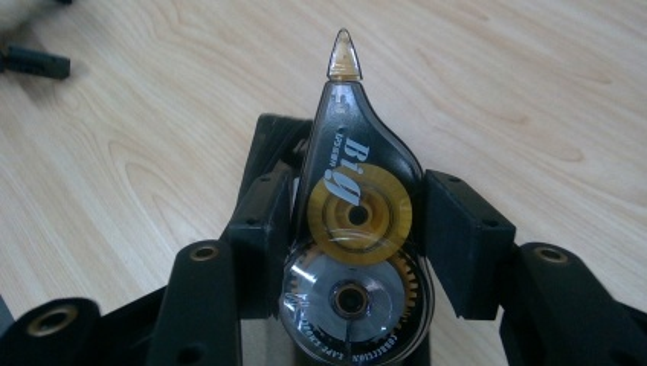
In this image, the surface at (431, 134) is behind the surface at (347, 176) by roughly 0.141 m.
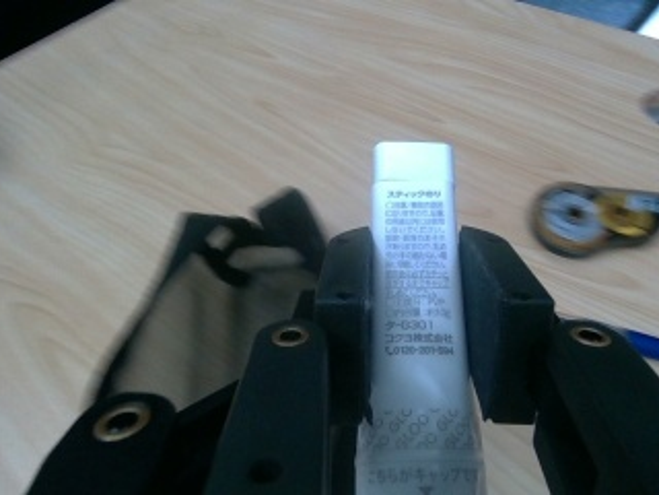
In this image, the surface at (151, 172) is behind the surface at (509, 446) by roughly 0.146 m.
